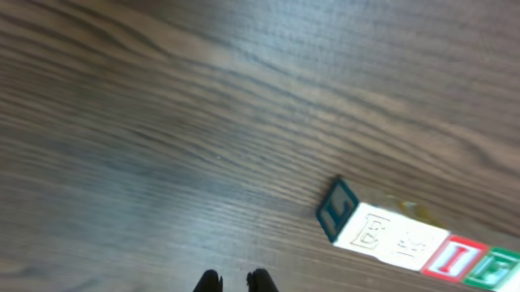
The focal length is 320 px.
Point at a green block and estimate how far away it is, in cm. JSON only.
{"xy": [492, 272], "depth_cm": 18.9}
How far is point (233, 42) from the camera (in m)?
0.148
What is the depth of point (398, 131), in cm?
17.5
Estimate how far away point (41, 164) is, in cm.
16.6
